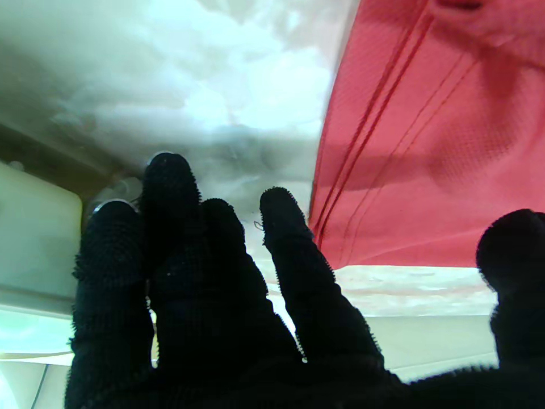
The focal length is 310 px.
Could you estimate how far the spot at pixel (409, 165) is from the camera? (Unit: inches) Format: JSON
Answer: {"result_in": 5.6}
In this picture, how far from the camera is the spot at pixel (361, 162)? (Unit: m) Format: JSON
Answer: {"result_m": 0.140}
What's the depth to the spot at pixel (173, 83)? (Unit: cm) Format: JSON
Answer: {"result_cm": 10.2}
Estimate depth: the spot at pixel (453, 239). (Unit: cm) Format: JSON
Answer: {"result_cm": 21.4}
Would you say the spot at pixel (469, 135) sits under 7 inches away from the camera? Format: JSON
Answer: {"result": true}
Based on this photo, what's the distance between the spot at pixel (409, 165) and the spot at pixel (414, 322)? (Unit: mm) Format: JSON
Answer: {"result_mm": 407}
